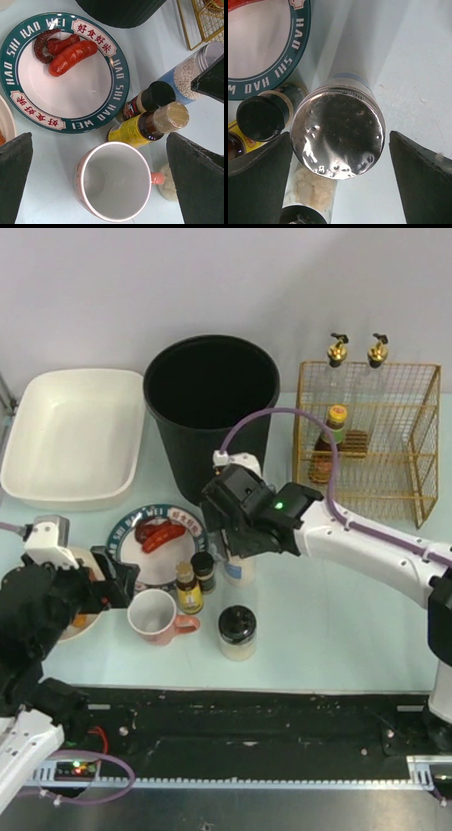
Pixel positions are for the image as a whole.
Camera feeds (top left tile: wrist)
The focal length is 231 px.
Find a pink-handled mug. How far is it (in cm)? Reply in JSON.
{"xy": [114, 181], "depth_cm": 30.8}
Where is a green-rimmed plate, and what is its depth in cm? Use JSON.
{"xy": [86, 87], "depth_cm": 36.9}
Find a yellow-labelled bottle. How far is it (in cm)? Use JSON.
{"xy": [146, 128], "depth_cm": 26.2}
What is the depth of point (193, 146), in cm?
11.3
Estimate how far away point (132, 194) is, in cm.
26.6
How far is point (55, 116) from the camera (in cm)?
33.4
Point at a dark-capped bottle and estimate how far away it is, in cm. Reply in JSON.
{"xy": [149, 98], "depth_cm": 28.8}
